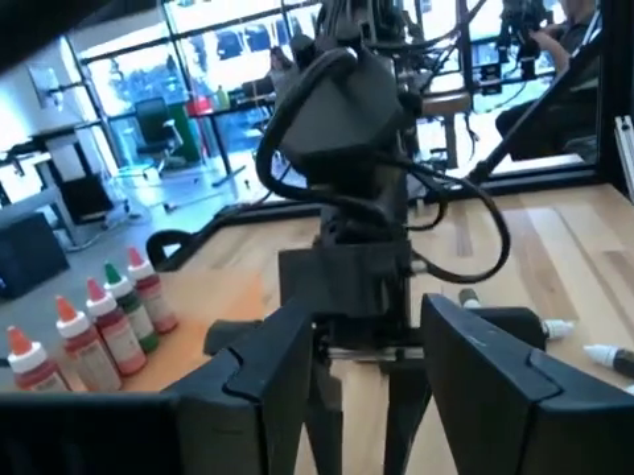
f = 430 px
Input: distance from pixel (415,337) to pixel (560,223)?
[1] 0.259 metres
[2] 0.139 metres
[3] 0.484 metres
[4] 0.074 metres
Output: 3
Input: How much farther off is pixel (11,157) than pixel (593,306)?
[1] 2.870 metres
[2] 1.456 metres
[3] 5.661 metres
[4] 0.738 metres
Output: 1
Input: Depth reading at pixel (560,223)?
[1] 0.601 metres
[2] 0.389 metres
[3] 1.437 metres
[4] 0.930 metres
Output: 1
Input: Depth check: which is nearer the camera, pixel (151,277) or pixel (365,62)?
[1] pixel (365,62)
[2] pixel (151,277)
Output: 1
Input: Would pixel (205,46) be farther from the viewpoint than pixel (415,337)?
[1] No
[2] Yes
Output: 2
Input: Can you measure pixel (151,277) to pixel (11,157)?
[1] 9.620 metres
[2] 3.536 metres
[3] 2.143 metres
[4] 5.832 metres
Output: 2
